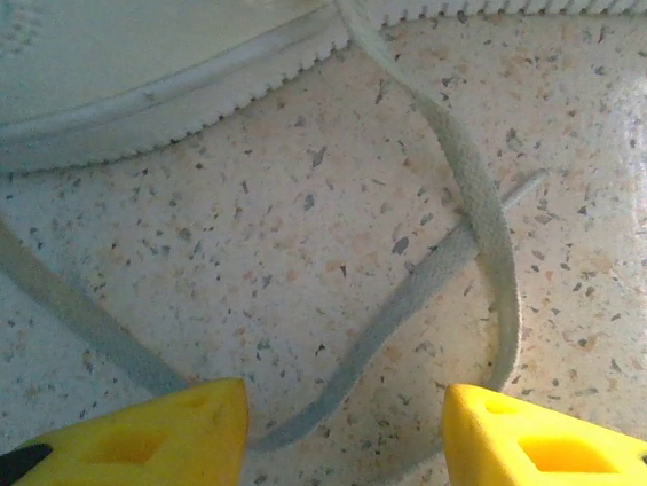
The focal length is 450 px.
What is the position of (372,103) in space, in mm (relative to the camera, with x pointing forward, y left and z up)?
(115, -13, 36)

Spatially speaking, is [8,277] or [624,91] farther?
[8,277]

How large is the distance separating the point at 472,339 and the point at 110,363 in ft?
0.325

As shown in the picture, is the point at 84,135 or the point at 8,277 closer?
the point at 84,135

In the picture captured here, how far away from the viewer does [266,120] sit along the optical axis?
11.9cm

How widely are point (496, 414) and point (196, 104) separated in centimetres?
9.3

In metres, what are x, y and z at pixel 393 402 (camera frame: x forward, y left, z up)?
(0.115, -0.018, -0.042)

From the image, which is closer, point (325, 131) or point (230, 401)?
point (230, 401)

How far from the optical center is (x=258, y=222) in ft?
0.393

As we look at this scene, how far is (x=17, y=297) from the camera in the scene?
0.426 ft

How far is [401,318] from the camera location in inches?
4.51

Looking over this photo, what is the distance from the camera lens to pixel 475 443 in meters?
0.071

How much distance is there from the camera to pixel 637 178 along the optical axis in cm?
10.6

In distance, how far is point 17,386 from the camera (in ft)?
0.426

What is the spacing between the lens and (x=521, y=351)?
110 mm

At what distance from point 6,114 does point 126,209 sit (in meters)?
0.038

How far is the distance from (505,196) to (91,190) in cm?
11.2

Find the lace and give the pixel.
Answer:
(476, 217)
